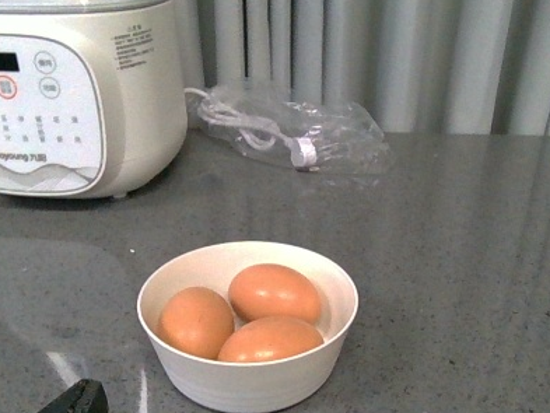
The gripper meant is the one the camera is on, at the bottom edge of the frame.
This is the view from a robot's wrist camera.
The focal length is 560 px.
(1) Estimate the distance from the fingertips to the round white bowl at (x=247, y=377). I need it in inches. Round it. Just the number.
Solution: 6
